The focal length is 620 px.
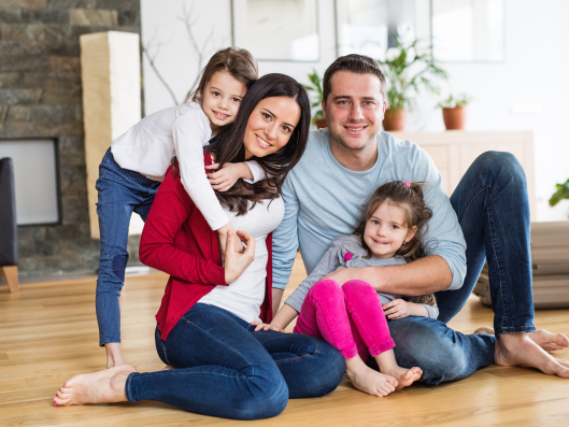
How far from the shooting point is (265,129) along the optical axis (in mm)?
1716

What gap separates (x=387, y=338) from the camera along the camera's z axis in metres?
1.60

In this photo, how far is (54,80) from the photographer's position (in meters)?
4.21

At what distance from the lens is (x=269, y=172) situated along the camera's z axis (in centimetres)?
180

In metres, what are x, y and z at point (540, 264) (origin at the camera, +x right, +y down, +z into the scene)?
(1.07, 0.21, 2.54)

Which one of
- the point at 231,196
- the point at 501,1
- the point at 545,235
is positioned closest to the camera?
the point at 231,196

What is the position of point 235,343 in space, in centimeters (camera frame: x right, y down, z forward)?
(-12, 32, 150)

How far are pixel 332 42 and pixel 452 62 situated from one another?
1.09 metres

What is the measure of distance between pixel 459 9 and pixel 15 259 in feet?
13.2

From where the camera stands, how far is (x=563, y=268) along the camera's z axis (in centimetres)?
255

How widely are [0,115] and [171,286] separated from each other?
3042mm

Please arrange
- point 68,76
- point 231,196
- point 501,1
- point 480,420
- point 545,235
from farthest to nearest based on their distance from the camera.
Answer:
point 501,1, point 68,76, point 545,235, point 231,196, point 480,420

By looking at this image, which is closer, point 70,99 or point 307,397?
point 307,397

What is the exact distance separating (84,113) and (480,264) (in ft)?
10.1

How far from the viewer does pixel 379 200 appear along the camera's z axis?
1.79m

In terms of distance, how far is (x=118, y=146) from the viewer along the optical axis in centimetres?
195

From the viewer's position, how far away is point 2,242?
361 centimetres

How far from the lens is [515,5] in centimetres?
543

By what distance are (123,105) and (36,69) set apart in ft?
2.21

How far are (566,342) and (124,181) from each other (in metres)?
1.44

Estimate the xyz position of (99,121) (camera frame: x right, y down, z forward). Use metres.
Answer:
(-1.21, -0.61, 4.07)

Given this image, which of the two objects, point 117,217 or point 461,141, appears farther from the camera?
point 461,141
